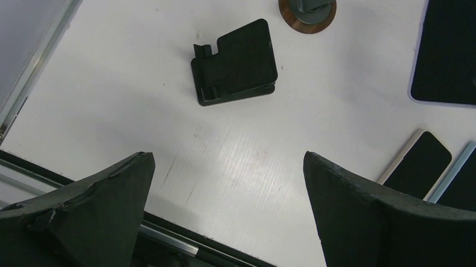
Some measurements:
- the phone seen at 413,176 ahead of fingertips along the approach axis: 12.1 centimeters
- the phone seen at 413,176 horizontal side vs hand: right
